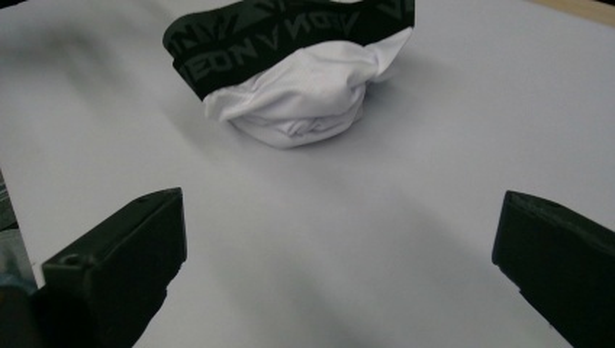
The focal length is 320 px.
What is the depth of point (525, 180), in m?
0.207
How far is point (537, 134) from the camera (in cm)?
23.0
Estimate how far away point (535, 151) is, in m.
0.221
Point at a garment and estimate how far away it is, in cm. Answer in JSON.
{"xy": [305, 94], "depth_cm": 19.1}
